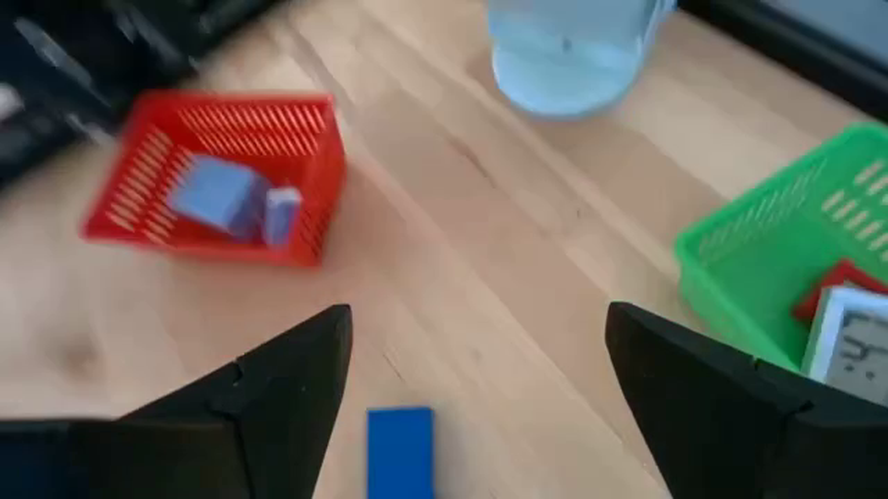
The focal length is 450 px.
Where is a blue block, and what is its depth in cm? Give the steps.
Position in the image: (398, 427)
Edges: (368, 453), (432, 453)
Span in the image = 432 − 368 = 64 px
Actual span ≈ 3.3 cm
Distance from the camera = focal length × actual span ÷ span in the image = 450 × 3.3 ÷ 64 = 23.2 cm
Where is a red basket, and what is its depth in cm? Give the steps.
Position in the image: (272, 133)
Edges: (117, 162), (341, 183)
Span in the image = √((341 − 117)² + (183 − 162)²) = 225 px
Actual span ≈ 14.9 cm
Distance from the camera = focal length × actual span ÷ span in the image = 450 × 14.9 ÷ 225 = 29.8 cm
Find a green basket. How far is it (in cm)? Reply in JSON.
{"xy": [759, 250], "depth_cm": 24.6}
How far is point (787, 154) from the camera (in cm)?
26.7
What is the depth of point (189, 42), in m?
0.393
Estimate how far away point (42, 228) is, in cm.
36.4
